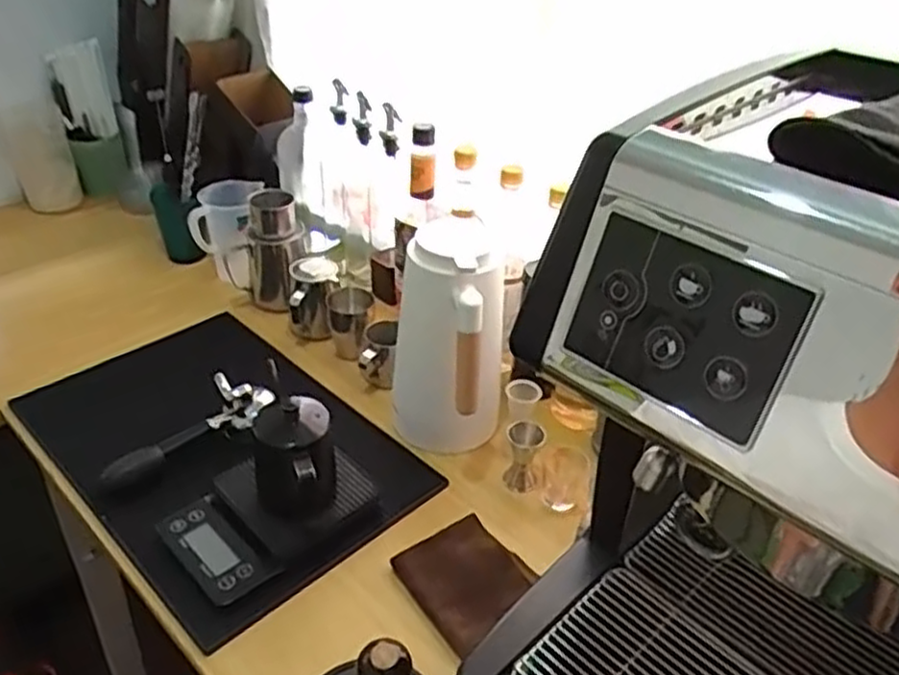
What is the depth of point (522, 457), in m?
0.790
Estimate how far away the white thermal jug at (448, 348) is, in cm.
80.0
